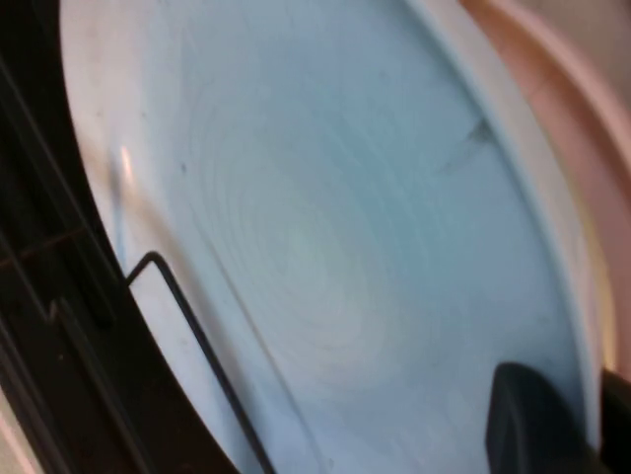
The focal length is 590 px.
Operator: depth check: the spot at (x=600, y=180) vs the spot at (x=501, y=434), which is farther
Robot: the spot at (x=600, y=180)
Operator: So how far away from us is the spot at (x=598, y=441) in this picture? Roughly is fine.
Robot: around 10 cm
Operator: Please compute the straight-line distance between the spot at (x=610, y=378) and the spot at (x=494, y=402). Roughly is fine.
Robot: around 2 cm
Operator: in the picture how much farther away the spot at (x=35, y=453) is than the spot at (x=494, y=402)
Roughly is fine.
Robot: around 14 cm
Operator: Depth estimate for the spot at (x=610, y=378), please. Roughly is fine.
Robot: around 10 cm
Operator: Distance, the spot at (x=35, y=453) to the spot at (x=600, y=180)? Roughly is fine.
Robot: around 23 cm
